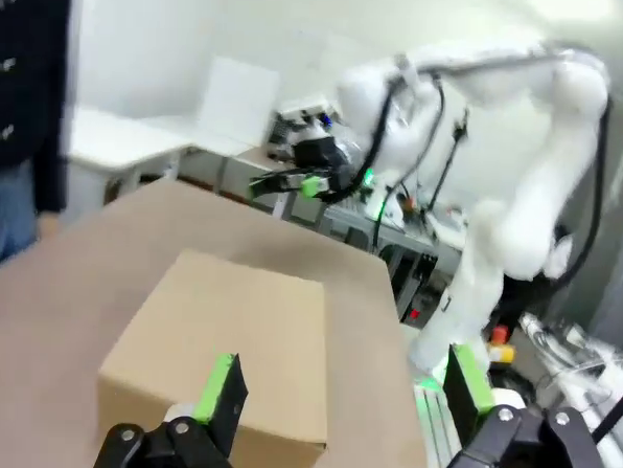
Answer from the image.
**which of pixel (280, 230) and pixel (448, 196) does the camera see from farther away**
Pixel (448, 196)

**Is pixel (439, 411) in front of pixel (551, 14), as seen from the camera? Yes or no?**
Yes

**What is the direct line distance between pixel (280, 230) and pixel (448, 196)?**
107.3 inches

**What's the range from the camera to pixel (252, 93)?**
75.5 inches

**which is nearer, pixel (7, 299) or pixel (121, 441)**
Pixel (121, 441)

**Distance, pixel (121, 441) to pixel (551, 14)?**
131.2 inches

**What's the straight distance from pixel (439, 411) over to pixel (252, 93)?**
69.4 inches

